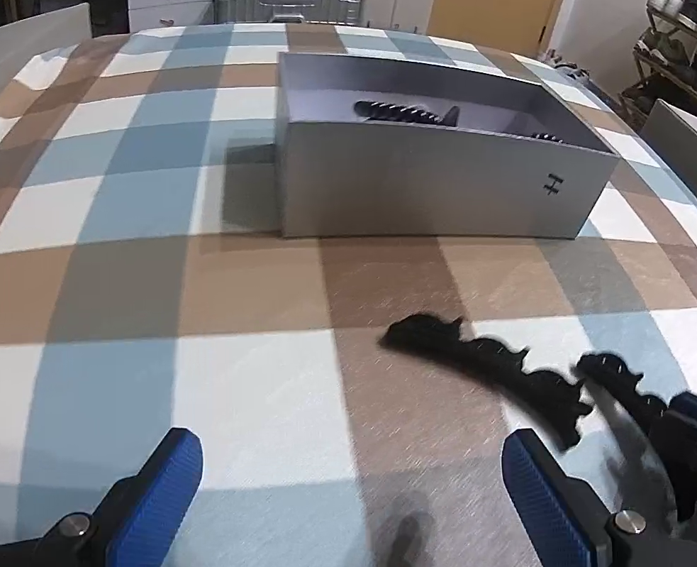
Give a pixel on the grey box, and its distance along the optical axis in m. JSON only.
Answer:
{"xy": [422, 190], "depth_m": 0.204}

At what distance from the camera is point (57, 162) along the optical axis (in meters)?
0.244

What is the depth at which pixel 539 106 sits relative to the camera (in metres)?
0.270

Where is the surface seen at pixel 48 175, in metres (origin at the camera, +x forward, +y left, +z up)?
(0.234, 0.198, 0.076)

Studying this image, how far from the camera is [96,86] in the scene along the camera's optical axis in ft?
1.087

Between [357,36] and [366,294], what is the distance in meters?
0.419

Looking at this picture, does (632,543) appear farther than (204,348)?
No

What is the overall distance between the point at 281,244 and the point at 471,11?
2326mm

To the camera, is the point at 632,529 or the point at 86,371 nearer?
the point at 632,529

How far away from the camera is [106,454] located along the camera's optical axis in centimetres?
12.9

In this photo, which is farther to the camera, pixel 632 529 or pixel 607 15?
pixel 607 15

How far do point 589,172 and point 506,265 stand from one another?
73 mm

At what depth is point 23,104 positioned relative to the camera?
12.06 inches

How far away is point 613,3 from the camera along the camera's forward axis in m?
1.562

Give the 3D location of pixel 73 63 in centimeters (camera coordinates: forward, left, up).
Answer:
(36.8, 30.2, 25.1)

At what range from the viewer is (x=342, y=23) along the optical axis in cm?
127.7

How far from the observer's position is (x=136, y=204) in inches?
8.66

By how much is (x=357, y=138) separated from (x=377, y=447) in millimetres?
123
